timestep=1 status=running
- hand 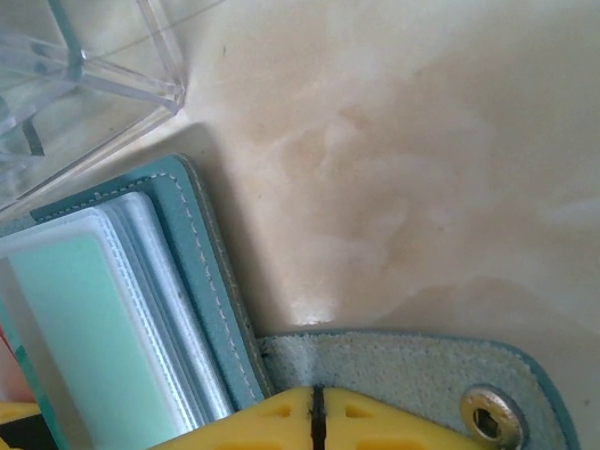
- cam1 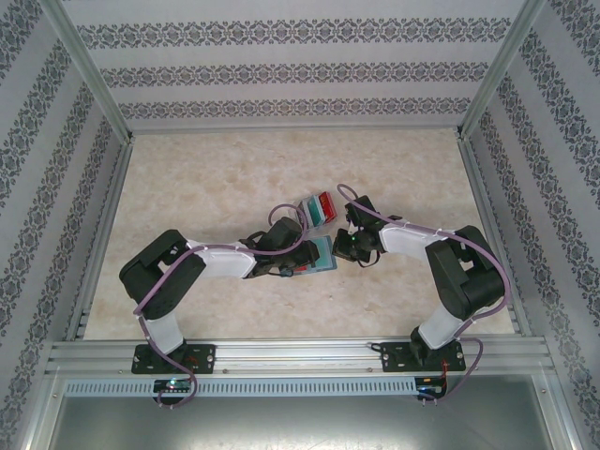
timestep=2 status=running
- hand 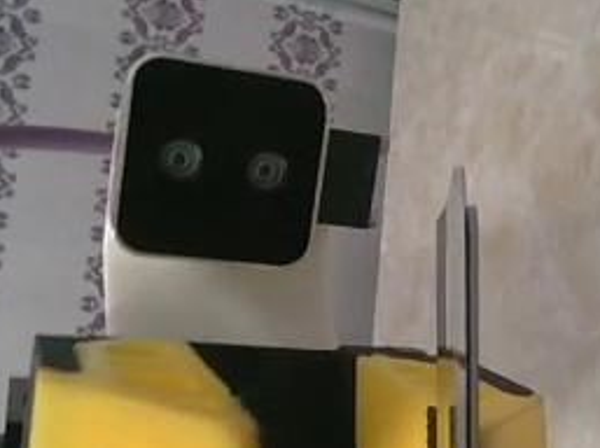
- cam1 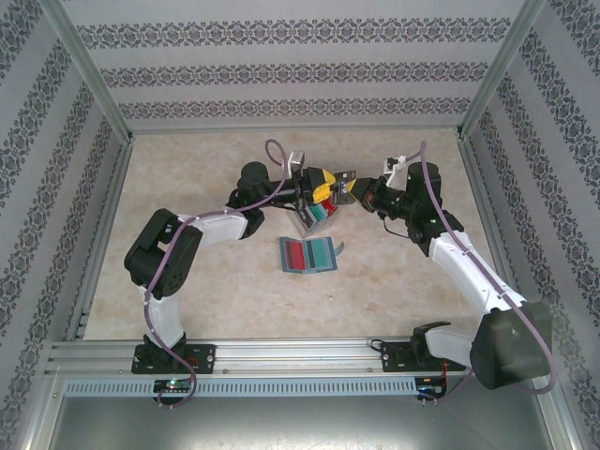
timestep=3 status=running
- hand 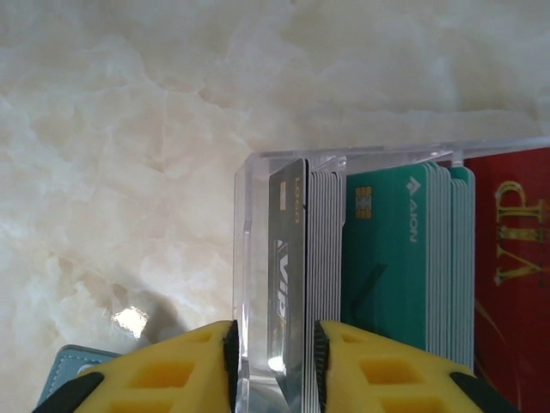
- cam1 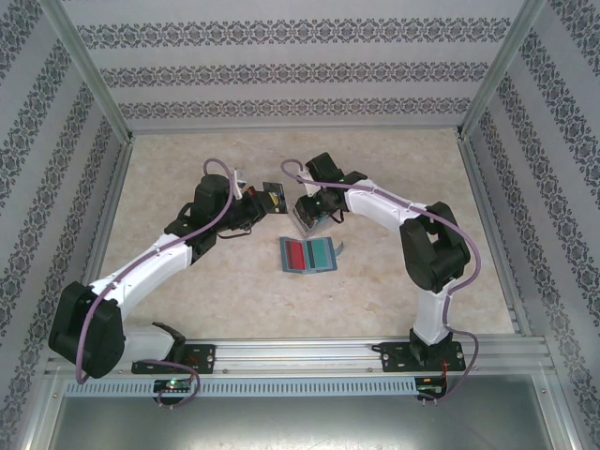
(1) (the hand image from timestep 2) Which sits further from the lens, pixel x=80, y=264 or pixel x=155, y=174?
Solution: Pixel x=80, y=264 is further away.
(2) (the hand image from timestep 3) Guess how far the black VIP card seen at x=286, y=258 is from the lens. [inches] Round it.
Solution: Depth: 5 in.
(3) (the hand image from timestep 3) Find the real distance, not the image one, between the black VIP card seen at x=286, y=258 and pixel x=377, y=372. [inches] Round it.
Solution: Straight line: 2 in.
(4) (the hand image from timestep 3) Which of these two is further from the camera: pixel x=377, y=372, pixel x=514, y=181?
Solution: Pixel x=514, y=181 sits farther back.
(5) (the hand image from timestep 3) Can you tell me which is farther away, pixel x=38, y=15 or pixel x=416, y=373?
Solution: Pixel x=38, y=15 is further.
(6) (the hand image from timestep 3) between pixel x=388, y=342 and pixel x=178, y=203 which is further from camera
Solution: Pixel x=178, y=203 lies farther out.
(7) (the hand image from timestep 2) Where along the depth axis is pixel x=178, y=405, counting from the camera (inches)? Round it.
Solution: Looks like 5 in.
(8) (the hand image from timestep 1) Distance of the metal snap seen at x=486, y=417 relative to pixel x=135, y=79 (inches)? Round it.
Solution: Roughly 4 in in a straight line.
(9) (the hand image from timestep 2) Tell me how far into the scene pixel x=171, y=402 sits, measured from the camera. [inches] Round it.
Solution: The camera is 5 in from pixel x=171, y=402.
